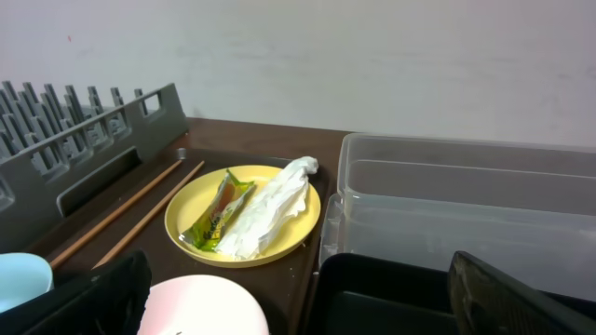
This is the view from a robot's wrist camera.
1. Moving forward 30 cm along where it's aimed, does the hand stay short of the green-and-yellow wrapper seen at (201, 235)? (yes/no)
No.
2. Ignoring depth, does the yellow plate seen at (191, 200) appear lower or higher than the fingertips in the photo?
Higher.
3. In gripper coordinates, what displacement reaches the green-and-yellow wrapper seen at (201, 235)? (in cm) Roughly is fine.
left by 11 / down by 14 / forward by 20
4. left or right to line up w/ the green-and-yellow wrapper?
left
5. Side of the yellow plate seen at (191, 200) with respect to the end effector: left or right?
left
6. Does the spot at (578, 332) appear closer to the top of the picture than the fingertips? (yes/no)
No.
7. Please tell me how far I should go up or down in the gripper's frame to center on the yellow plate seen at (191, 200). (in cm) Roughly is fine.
down by 13
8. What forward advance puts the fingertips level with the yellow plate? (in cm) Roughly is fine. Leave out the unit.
27
